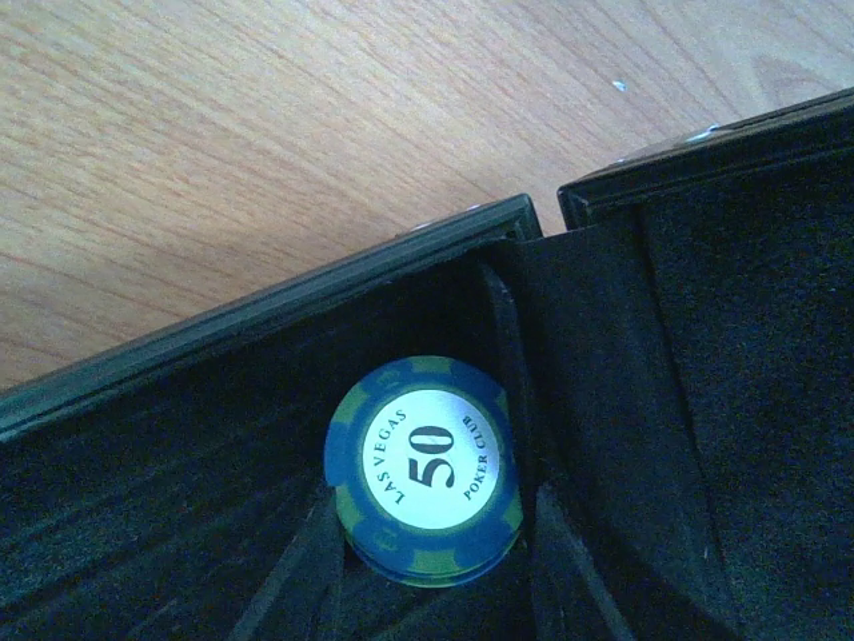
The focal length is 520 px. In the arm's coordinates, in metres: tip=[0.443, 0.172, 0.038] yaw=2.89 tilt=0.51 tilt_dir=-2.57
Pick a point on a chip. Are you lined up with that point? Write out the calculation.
Chip: pixel (419, 466)
Where the gripper would land: (433, 505)
Error right in the image ≈ -0.004 m
Error up in the image ≈ 0.009 m
Image right, in the arm's axes = (cos(yaw), sin(yaw)) = (cos(2.89), sin(2.89)) = (-0.969, 0.249)
Image up, in the arm's axes = (-sin(yaw), cos(yaw)) = (-0.249, -0.969)
Move = error right × image right + error up × image up = -0.004 × (-0.969, 0.249) + 0.009 × (-0.249, -0.969) = (0.002, -0.010) m
New position = tip + move = (0.443, 0.172) + (0.002, -0.010) = (0.445, 0.162) m
Distance to move = √(0.002² + (-0.010)²) = 0.010 m
Lined up (within 0.02 m)? 0.010 < 0.02, so yes
